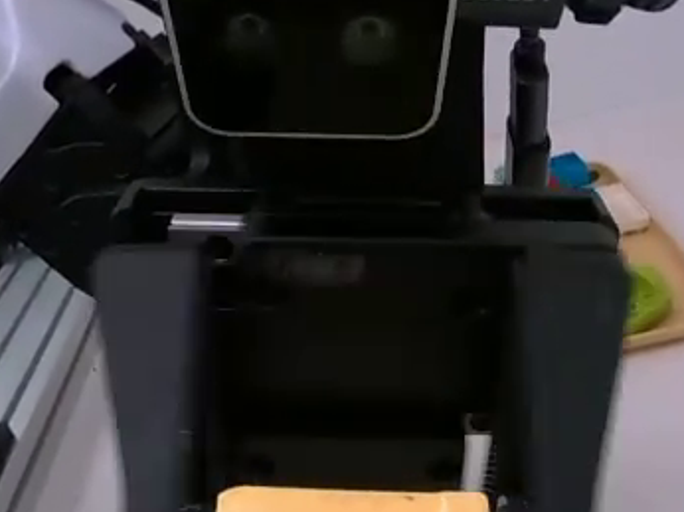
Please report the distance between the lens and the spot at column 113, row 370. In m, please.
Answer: 0.125 meters or so.
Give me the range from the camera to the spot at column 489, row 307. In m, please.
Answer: Around 0.148 meters.
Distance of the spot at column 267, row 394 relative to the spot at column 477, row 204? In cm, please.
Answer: Just about 5.7 centimeters.
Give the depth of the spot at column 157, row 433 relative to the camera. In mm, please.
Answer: Somewhere near 120 millimeters.
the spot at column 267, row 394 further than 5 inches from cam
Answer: yes
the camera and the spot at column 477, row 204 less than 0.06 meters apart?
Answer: no
